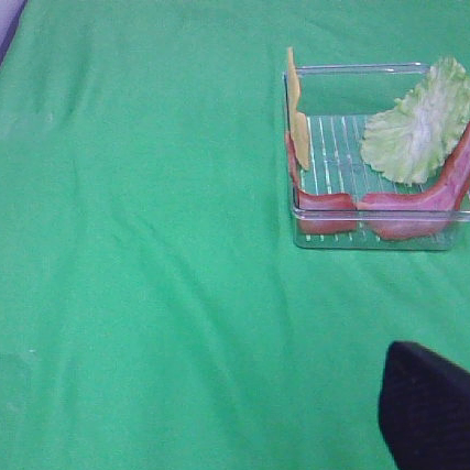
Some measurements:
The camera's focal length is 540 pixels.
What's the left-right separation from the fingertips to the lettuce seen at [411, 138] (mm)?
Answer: About 222 millimetres to the right, I think.
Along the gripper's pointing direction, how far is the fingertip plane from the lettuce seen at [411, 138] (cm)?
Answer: The lettuce seen at [411, 138] is 37.4 centimetres ahead.
